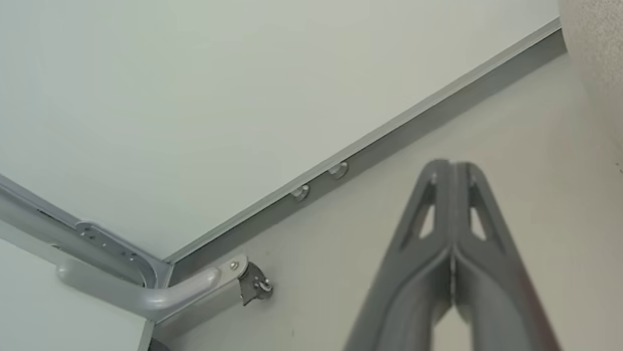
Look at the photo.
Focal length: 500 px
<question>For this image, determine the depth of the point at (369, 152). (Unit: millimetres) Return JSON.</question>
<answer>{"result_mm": 939}</answer>
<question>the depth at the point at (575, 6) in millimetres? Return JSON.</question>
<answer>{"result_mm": 345}</answer>
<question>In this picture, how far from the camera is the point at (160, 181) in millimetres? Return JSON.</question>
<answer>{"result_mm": 913}</answer>
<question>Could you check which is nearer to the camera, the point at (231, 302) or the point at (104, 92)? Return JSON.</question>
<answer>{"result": "point at (104, 92)"}</answer>
